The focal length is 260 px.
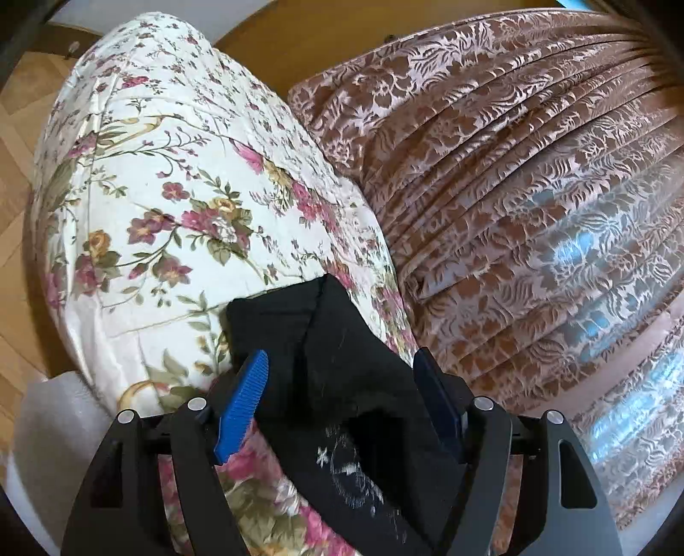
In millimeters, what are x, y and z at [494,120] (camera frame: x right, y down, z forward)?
(359, -390, 452)

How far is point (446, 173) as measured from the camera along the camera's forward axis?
0.539 metres

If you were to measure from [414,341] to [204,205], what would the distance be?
0.523 meters

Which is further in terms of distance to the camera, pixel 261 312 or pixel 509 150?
pixel 509 150

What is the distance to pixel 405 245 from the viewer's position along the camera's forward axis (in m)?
0.624

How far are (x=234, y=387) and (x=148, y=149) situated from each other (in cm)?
16.3

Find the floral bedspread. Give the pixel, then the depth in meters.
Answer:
[171, 205], 0.131 meters

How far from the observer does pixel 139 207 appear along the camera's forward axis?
4.36 inches

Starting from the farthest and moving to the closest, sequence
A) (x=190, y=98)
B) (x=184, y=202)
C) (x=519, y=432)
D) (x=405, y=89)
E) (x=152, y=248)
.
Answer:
1. (x=405, y=89)
2. (x=190, y=98)
3. (x=184, y=202)
4. (x=152, y=248)
5. (x=519, y=432)

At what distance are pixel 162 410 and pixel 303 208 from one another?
0.302 m

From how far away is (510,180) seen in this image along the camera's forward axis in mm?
471

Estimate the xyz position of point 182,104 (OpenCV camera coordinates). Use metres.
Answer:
(-0.148, -0.168, 0.167)

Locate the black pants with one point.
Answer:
(324, 368)

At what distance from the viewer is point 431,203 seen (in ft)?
1.888

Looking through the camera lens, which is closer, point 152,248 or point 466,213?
point 152,248

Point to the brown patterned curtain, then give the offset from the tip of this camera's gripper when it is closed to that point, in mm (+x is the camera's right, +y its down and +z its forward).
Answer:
[534,179], offset (435, -276, 314)

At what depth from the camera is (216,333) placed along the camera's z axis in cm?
13.0

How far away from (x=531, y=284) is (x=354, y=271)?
1.373ft

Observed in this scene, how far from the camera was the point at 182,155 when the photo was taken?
15.1 centimetres

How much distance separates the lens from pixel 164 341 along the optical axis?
101mm
